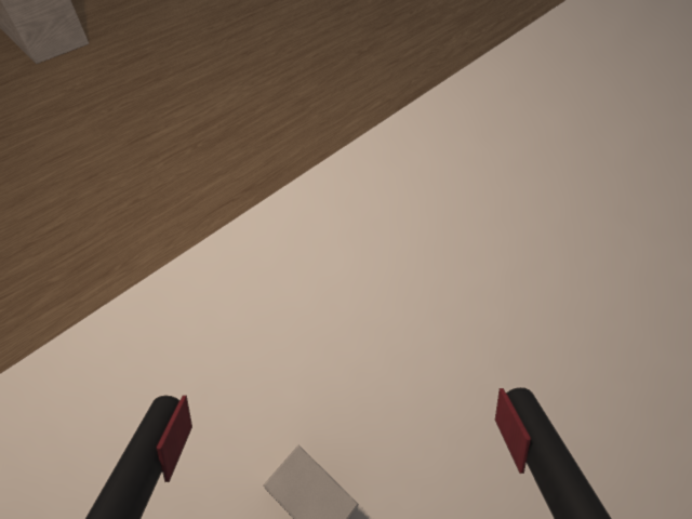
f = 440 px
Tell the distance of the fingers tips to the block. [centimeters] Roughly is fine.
16 cm
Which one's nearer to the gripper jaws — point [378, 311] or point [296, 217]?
point [378, 311]
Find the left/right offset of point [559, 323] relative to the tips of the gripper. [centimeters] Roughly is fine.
right 19 cm
